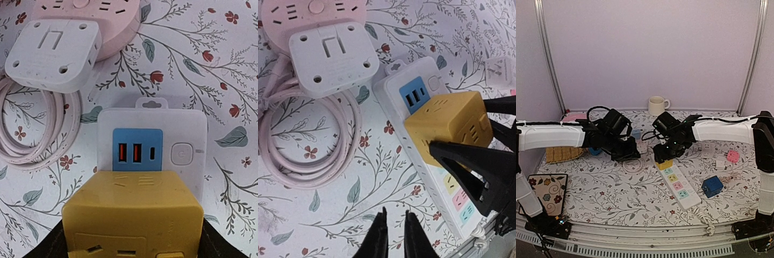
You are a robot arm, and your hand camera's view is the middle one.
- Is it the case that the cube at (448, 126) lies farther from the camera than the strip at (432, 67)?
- No.
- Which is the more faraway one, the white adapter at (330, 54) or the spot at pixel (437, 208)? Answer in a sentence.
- Ranking the white adapter at (330, 54) and the spot at pixel (437, 208) by depth, the farther comes out as the spot at pixel (437, 208).
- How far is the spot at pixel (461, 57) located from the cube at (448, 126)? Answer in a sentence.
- The spot at pixel (461, 57) and the cube at (448, 126) are 19.4 centimeters apart.
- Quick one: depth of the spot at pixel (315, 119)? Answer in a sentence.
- The camera sees the spot at pixel (315, 119) at a depth of 17.0 centimeters.
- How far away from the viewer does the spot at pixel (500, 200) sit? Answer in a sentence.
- Seen from the camera, the spot at pixel (500, 200) lies at a depth of 9.9 centimeters.
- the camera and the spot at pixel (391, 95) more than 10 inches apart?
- No.
